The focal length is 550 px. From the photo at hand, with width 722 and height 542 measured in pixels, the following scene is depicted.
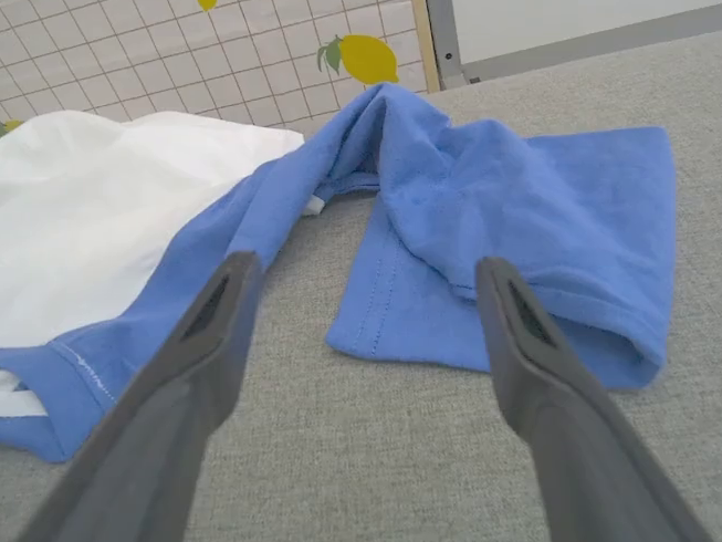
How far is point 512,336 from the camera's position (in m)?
0.085

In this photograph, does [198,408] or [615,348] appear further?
[615,348]

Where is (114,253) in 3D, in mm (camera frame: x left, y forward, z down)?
(120, 263, -8)

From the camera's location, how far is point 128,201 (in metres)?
0.290

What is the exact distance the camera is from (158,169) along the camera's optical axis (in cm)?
29.9

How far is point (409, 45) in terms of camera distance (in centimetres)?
80.3

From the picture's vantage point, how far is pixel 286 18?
768mm

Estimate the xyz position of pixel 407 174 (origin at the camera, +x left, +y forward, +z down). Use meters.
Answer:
(-0.020, 0.234, -0.042)

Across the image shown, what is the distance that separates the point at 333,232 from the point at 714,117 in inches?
7.69

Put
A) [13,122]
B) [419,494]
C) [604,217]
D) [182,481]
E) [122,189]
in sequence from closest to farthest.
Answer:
[182,481] → [419,494] → [604,217] → [122,189] → [13,122]

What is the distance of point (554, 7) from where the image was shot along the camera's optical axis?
93.7cm

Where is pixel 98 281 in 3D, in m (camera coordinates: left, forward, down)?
(0.122, 0.252, 0.005)

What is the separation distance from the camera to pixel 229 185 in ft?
0.952

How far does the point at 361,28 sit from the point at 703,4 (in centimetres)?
64.6

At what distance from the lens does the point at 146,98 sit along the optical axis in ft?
2.793

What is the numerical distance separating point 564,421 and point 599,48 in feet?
3.601

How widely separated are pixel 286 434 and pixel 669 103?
0.832 ft

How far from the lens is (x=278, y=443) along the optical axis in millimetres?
181

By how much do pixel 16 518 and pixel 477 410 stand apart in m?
0.154

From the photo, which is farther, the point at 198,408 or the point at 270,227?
the point at 270,227

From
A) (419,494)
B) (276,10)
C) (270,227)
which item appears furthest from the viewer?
(276,10)

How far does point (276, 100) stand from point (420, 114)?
672 millimetres

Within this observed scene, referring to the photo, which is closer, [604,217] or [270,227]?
[604,217]
